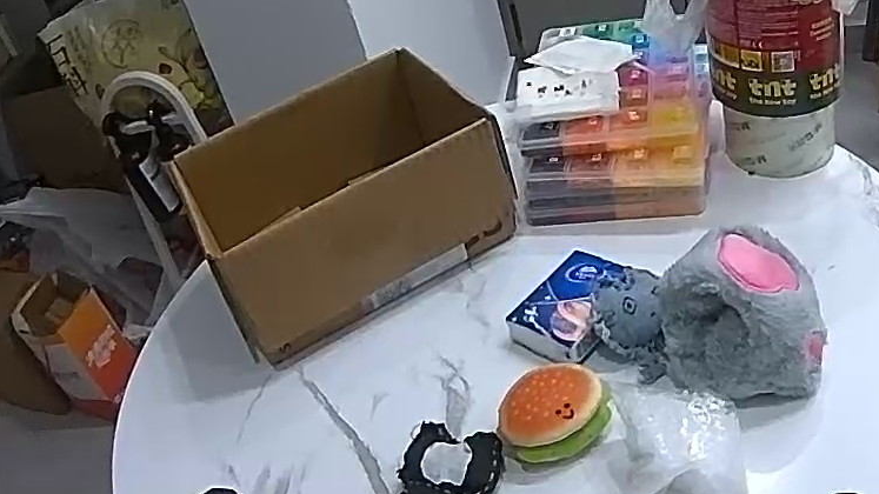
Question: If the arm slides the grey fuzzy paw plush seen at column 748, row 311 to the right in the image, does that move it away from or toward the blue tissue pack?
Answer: away from

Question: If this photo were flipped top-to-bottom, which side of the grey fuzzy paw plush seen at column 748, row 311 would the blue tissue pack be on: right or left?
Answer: left

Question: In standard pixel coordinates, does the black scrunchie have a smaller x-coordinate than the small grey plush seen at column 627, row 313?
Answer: yes

